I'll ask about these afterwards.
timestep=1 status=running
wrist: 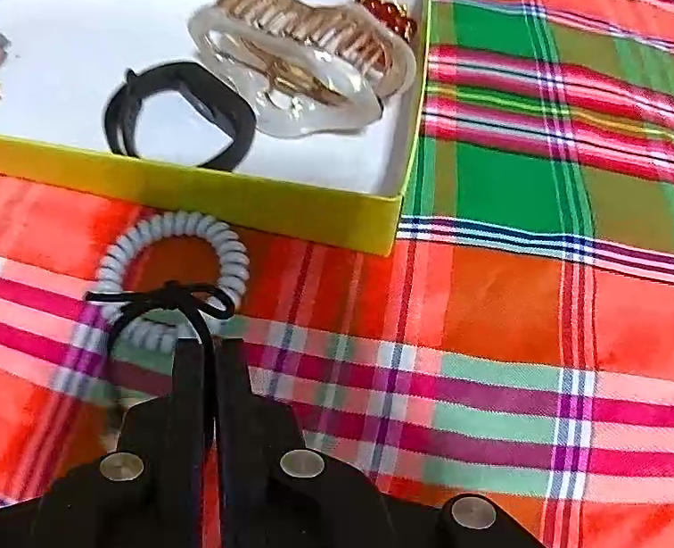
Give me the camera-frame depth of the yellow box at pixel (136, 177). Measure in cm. 18.5
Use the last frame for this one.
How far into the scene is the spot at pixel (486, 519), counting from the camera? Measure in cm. 7.4
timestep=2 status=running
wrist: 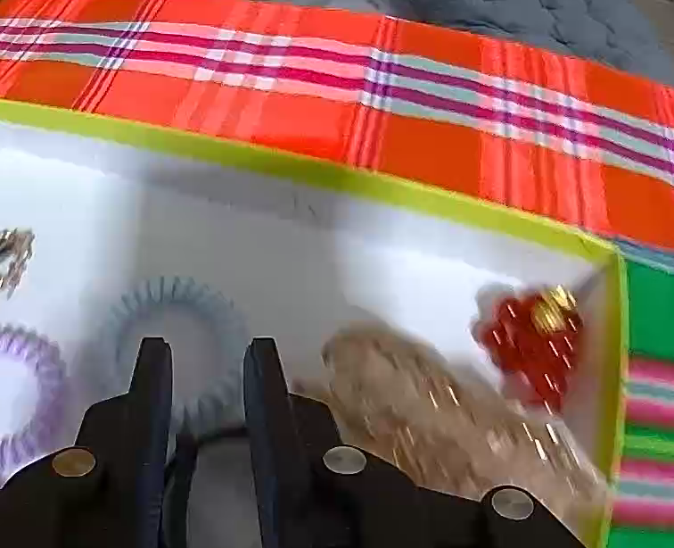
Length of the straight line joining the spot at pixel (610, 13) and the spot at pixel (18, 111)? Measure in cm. 79.5
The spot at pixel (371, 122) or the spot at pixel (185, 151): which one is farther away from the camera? spot at pixel (371, 122)
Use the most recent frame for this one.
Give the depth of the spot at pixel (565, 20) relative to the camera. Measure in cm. 65.9
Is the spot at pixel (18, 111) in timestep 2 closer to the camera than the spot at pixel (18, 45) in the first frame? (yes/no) yes
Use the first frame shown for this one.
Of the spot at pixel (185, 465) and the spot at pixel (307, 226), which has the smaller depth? spot at pixel (185, 465)
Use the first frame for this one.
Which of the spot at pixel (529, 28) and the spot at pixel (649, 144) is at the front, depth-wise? spot at pixel (649, 144)
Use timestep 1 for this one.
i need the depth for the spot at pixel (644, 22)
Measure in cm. 28.5
